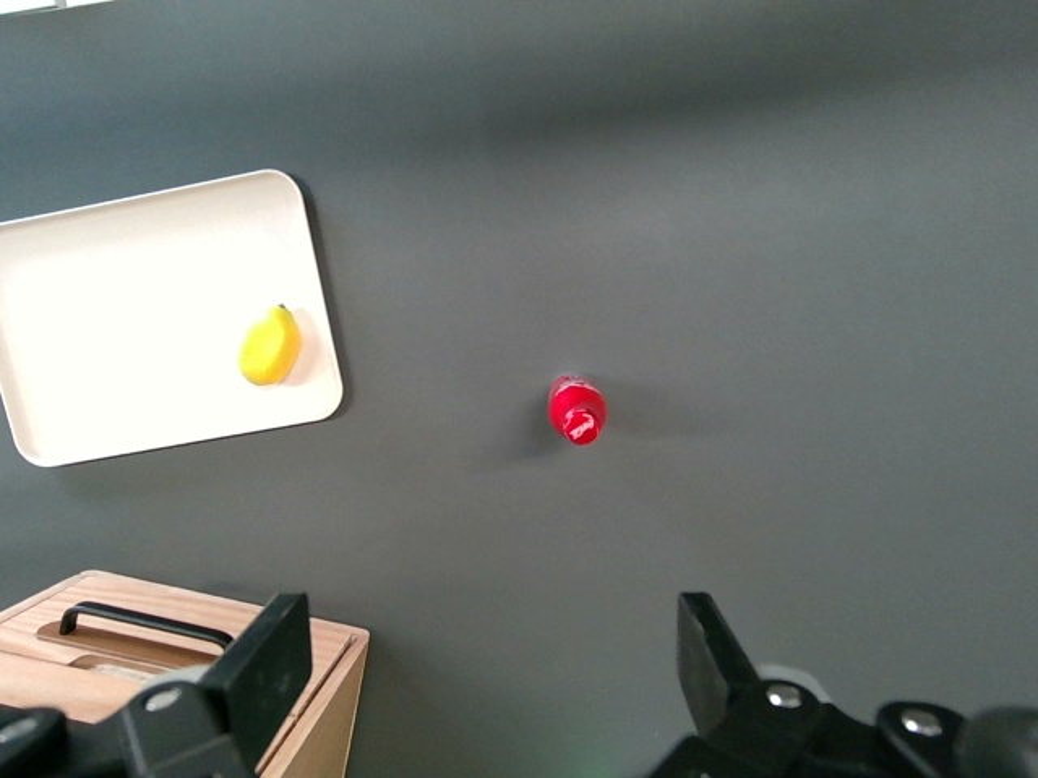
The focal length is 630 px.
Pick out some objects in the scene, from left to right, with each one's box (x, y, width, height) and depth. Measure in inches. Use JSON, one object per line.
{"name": "white tray", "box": [0, 170, 342, 297], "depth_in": 26.6}
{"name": "wooden box", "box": [0, 571, 370, 207], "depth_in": 20.9}
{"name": "yellow pear", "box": [238, 305, 64, 81], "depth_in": 25.0}
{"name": "red bottle", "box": [548, 374, 59, 72], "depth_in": 20.9}

